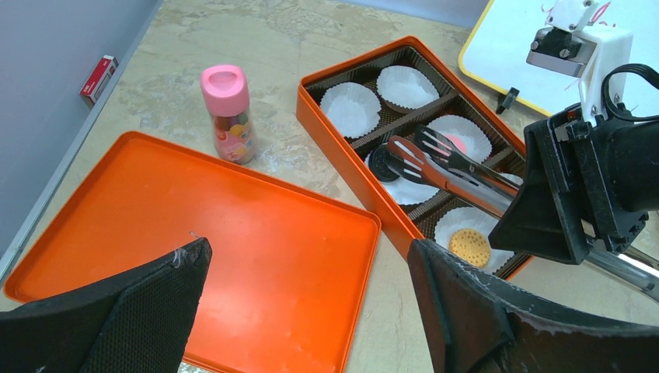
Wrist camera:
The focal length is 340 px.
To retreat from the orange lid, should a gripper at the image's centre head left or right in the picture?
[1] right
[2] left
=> 1
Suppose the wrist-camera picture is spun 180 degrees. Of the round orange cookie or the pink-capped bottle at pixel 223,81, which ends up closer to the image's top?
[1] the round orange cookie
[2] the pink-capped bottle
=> 1
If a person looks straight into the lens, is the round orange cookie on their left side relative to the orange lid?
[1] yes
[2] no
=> 1
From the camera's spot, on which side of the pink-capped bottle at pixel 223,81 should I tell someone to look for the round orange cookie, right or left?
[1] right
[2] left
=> 1
